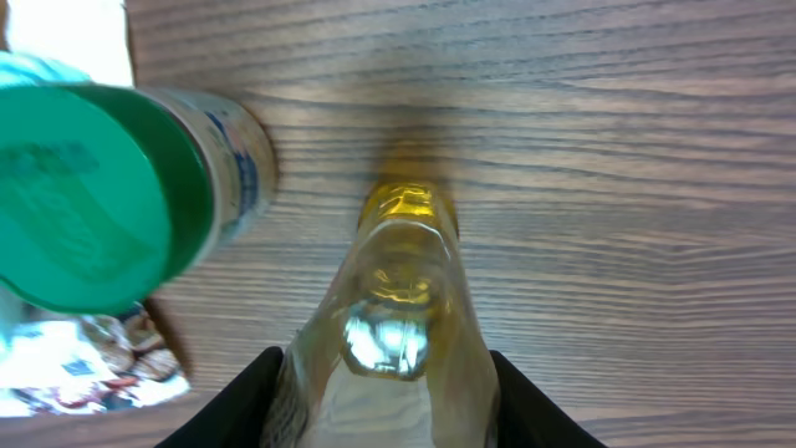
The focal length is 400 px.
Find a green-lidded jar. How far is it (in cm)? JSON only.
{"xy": [139, 169], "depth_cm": 10.5}
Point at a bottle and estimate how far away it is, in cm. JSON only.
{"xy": [388, 381], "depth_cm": 7.3}
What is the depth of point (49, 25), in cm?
16.6
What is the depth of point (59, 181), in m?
0.108
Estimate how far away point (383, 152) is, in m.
0.182
